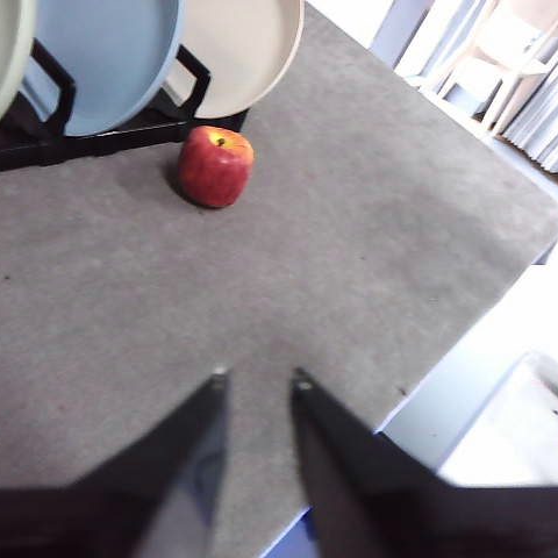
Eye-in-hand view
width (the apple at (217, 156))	7 cm
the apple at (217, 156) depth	48 cm
